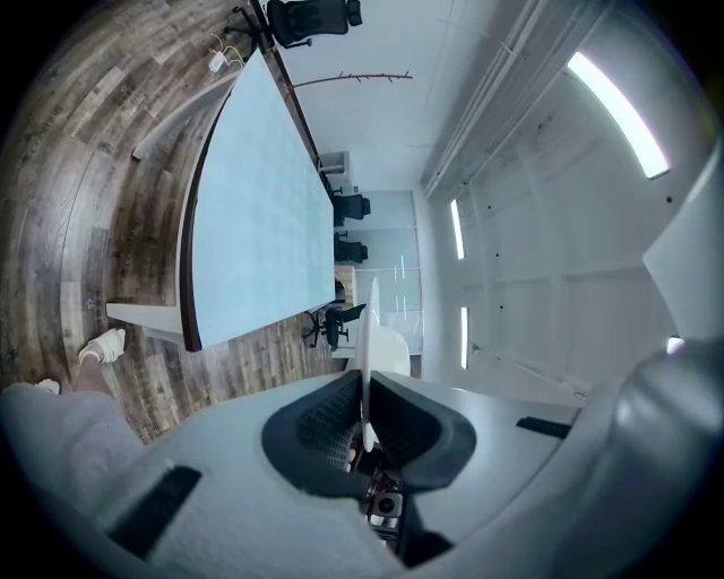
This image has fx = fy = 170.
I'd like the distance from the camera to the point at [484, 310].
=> 341.1 centimetres
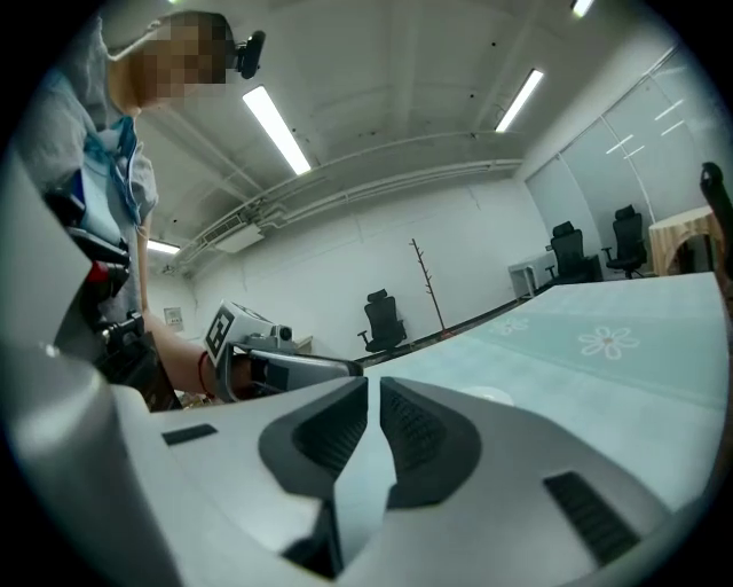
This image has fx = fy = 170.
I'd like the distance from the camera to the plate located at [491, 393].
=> 29.2 centimetres
